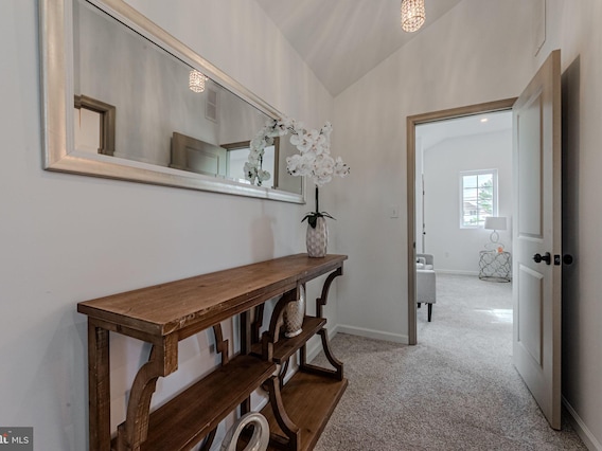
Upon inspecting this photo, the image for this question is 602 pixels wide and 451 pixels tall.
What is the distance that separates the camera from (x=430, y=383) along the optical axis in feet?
6.46

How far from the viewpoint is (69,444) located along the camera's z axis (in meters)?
0.78

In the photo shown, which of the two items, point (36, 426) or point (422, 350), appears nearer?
point (36, 426)

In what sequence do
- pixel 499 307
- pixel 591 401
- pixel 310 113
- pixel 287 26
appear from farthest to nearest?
pixel 499 307
pixel 310 113
pixel 287 26
pixel 591 401

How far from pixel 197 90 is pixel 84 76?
468 millimetres

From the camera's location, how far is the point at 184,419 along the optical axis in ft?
3.05

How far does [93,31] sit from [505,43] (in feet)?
9.10

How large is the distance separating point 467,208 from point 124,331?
6840 mm

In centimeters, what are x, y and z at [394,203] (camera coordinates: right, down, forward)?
(87, -20, 263)

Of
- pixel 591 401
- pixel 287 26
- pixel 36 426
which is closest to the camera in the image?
pixel 36 426

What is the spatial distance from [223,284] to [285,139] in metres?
1.21

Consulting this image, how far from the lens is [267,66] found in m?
1.74

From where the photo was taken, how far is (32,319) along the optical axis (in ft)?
2.33

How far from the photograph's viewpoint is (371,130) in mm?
2724

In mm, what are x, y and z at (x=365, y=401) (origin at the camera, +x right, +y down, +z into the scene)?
(398, 1100, 1770)

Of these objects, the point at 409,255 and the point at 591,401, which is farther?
the point at 409,255

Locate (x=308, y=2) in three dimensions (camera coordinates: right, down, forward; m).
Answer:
(0.05, -1.40, 1.79)

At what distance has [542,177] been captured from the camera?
1676 millimetres

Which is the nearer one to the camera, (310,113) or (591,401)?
(591,401)

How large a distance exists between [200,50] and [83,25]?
50 cm

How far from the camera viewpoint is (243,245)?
4.89 ft

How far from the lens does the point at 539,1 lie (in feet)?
6.80

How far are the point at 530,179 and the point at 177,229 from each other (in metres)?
2.12
